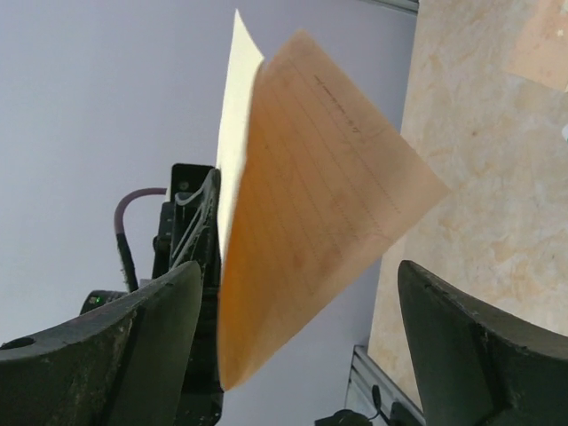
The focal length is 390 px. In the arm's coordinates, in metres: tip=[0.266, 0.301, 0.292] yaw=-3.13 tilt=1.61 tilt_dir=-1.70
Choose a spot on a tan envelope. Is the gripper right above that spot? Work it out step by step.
Tan envelope: at (547, 45)
Going straight down, the gripper lands: right of the picture
Gap right in the picture ≈ 0.051 m (measured parallel to the ground, though from here the point appears left of the landing spot)
Gap up in the picture ≈ 0.325 m
Picture right, in the arm's axes = (cos(yaw), sin(yaw)) = (cos(-3.13), sin(-3.13)) = (-1.000, -0.012)
Picture up, in the arm's axes = (-sin(yaw), cos(yaw)) = (0.012, -1.000)
Move = gap right · picture right + gap up · picture up = 0.051 · (-1.000, -0.012) + 0.325 · (0.012, -1.000) = (-0.047, -0.326) m
Target = tip + move = (0.266, 0.301) + (-0.047, -0.326) = (0.219, -0.025) m
Distance to move = √((-0.047)² + (-0.326)²) = 0.329 m
Lined up (within 0.02 m)? 0.329 ≥ 0.02, so no
